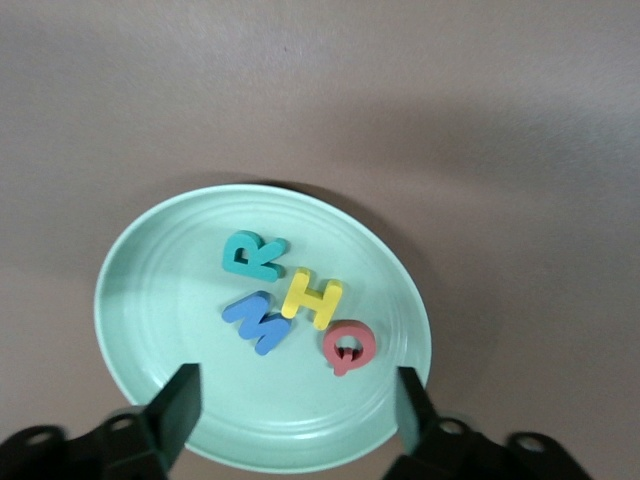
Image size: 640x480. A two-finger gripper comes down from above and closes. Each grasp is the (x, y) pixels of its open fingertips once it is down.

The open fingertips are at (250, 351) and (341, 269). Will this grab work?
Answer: Yes

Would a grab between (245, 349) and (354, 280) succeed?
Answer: Yes

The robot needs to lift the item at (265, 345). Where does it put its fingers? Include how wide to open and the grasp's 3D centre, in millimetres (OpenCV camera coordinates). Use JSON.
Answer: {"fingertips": [[250, 358], [313, 254]], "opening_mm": 87, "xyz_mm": [-27, 41, 238]}

